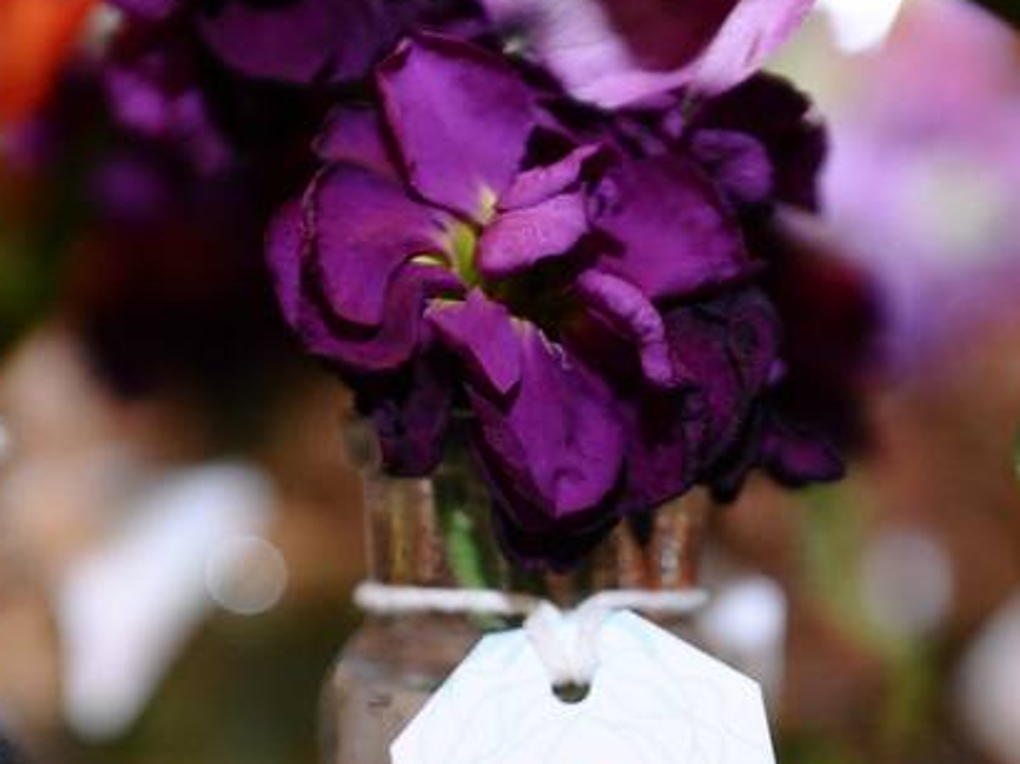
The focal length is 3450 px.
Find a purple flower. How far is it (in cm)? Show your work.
Location: (533, 297)
Edges: (329, 128), (802, 476)
Apparent size = sqrt((802 - 329)**2 + (476 - 128)**2) = 587 px
Real size ~ 6.8 cm
Distance = focal length * real size / apparent size = 3450 * 6.8 / 587 = 40.0 cm
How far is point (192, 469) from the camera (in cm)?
60.4
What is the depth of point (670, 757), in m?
0.410
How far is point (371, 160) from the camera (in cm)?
40.0
